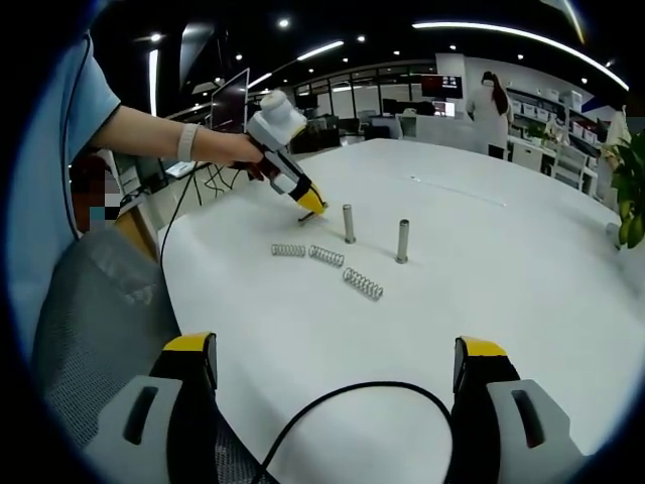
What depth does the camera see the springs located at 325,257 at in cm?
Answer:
approximately 28.3 cm
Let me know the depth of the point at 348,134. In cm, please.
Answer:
approximately 495.7 cm
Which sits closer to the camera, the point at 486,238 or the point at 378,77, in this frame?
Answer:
the point at 486,238
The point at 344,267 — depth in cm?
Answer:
approximately 27.2 cm
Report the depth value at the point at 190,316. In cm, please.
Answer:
approximately 22.5 cm
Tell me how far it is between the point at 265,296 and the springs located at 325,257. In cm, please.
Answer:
approximately 9.3 cm
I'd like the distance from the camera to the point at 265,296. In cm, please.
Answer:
approximately 24.5 cm
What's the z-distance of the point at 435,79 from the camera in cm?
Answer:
approximately 209.2 cm
